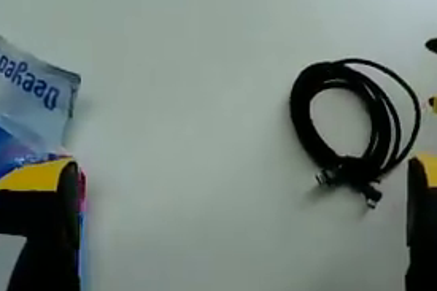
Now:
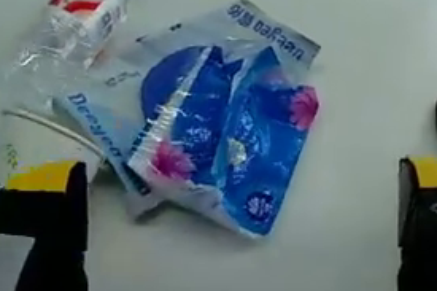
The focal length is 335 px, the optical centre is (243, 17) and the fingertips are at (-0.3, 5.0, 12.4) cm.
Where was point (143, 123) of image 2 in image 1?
out of view
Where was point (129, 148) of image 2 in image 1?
out of view
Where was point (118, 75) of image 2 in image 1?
out of view
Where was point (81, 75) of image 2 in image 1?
out of view
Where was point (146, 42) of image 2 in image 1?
out of view
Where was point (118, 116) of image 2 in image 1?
out of view
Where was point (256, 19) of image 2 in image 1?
[0, 54]
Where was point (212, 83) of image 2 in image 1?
out of view
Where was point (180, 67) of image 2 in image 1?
out of view
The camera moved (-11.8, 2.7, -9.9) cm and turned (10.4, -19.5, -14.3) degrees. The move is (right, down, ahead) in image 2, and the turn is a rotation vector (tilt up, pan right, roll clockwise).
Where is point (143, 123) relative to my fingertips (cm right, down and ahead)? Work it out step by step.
In image 1: out of view, so can't triangulate
Depth by eye: about 23.3 cm
Right of the camera: about -7.4 cm
Down from the camera: about 7.9 cm
From the fingertips = (right, down, depth) - fingertips = (-7.4, 7.9, 23.3) - (-0.3, 5.0, 12.4) = (-7.1, 2.9, 10.9) cm
Between the fingers? no
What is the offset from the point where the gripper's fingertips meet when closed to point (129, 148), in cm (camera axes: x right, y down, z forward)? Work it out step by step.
In image 1: out of view, so can't triangulate
Depth by eye: about 21.3 cm
Right of the camera: about -8.0 cm
Down from the camera: about 9.2 cm
From the fingertips = (right, down, depth) - fingertips = (-8.0, 9.2, 21.3) - (-0.3, 5.0, 12.4) = (-7.7, 4.2, 8.9) cm
Between the fingers? no
